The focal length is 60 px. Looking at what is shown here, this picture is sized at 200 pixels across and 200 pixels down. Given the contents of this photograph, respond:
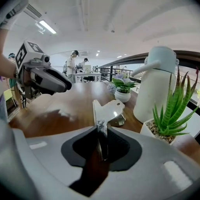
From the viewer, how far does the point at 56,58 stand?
10.107ft

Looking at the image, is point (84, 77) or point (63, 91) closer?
point (63, 91)

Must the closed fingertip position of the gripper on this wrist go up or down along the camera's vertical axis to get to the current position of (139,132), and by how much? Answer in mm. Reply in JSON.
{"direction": "down", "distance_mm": 21}

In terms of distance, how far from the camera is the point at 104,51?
305.8cm

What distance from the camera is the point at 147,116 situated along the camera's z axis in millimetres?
111

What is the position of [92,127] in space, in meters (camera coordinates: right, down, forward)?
(-0.014, 0.049, 0.099)

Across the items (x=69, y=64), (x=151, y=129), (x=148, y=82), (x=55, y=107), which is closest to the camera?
(x=151, y=129)

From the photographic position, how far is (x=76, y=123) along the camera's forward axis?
0.135 metres

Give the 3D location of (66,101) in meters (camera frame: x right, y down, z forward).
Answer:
(-0.141, 0.006, 0.231)

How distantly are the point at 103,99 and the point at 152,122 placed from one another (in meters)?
0.190

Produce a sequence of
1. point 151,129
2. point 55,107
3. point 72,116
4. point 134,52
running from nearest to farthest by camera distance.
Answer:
point 151,129
point 72,116
point 55,107
point 134,52

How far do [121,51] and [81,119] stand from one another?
4.470 m

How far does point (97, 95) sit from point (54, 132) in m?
0.216

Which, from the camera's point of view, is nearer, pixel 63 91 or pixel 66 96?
pixel 63 91

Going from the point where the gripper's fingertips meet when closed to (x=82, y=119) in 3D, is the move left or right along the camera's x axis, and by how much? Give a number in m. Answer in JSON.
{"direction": "left", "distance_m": 0.043}

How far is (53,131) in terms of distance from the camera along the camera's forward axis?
0.107 meters

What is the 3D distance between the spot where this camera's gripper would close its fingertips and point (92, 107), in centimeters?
9.0

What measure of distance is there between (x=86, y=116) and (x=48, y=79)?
0.133m

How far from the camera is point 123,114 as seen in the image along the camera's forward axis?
0.162m

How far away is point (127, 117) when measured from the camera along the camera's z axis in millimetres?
149

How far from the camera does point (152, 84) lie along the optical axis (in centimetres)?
8.9

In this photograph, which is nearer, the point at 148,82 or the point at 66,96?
the point at 148,82

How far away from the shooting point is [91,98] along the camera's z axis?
0.258 m

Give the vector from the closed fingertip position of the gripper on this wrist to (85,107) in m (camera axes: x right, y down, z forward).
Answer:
(-0.045, -0.026, 0.088)

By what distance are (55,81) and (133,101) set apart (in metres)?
0.276

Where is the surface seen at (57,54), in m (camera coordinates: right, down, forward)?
(-2.953, -3.048, 2.917)

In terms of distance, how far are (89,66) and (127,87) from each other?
196.7 cm
